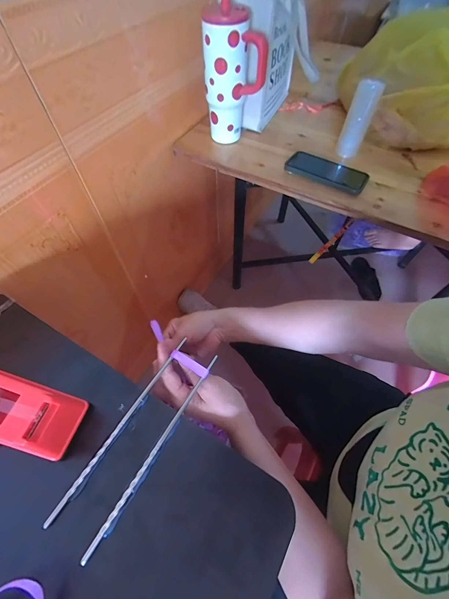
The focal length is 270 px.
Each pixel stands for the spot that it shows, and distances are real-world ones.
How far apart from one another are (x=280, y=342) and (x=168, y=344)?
0.179m

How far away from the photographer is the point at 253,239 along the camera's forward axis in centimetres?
147.9

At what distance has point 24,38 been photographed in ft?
1.113

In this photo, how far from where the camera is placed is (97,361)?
35.0cm

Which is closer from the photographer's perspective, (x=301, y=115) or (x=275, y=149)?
(x=275, y=149)

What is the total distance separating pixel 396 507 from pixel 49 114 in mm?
636

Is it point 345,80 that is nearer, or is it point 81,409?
point 81,409

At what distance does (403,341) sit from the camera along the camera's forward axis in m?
0.325

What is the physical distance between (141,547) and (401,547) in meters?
0.222

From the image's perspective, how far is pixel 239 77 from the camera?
0.535 m

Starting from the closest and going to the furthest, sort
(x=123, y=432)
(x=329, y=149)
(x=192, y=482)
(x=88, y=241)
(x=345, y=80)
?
(x=192, y=482)
(x=123, y=432)
(x=88, y=241)
(x=329, y=149)
(x=345, y=80)

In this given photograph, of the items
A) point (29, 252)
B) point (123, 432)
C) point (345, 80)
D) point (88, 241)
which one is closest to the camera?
point (123, 432)

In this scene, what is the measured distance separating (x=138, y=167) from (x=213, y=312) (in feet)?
1.308

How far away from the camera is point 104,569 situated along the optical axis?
0.240 m

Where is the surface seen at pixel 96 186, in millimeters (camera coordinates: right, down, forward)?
(-246, -217, 523)

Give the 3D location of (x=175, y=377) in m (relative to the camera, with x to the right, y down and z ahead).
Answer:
(-0.061, 0.097, 0.341)

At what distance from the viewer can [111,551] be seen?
247 mm

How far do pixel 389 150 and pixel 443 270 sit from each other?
0.893 m

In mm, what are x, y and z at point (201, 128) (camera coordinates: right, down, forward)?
(-56, -427, 680)

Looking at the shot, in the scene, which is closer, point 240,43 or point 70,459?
point 70,459

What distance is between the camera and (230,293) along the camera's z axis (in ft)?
4.800

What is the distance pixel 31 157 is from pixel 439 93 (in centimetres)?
78.9

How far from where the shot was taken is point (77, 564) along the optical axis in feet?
0.793
